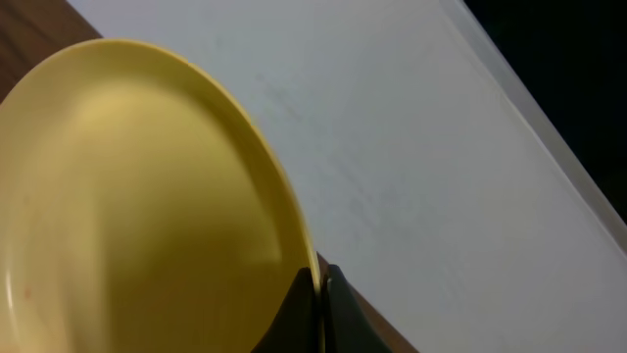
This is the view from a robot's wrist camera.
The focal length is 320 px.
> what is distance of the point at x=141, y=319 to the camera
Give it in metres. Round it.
0.14
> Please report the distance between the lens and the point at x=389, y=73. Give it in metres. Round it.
0.37
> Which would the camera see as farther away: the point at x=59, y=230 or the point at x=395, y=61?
point at x=395, y=61
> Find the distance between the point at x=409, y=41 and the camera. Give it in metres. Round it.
0.35
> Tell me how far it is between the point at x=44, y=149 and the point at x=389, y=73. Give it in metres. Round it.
0.33
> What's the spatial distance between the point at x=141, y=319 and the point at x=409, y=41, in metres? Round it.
0.35
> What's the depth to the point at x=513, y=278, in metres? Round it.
0.46
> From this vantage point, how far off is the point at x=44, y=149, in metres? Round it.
0.14
